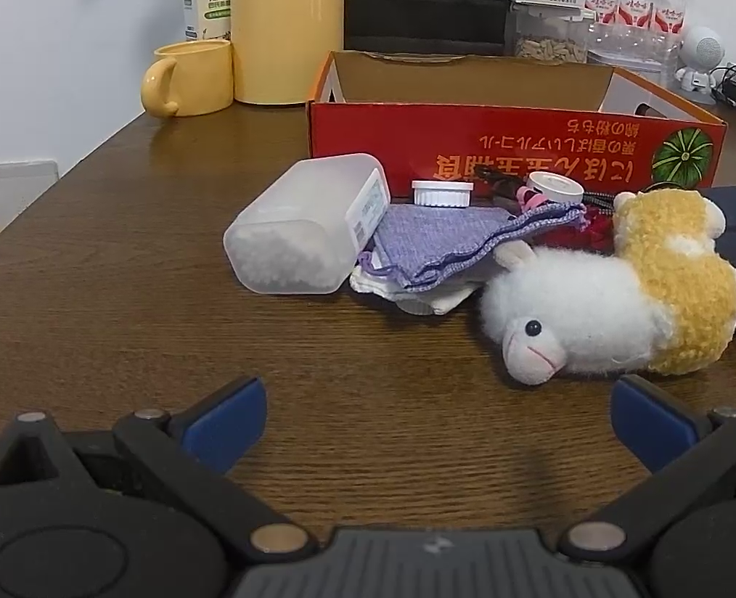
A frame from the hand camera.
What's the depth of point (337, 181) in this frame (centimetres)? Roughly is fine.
28 centimetres

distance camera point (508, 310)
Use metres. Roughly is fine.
0.22 metres

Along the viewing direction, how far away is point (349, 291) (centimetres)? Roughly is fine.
29 centimetres

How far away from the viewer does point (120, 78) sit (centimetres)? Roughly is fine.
83 centimetres

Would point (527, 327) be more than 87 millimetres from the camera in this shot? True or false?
true

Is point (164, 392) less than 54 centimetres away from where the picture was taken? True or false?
true

